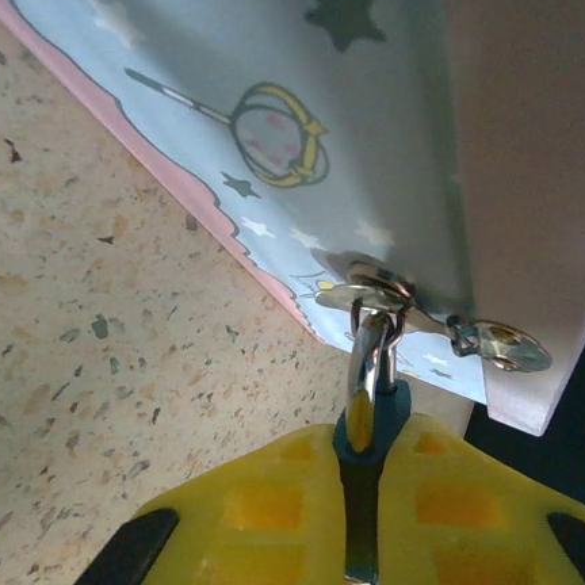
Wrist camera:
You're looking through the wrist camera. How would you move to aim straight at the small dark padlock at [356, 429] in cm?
left by 0.1 and up by 1.2
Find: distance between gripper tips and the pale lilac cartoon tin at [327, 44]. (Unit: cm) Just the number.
7.0
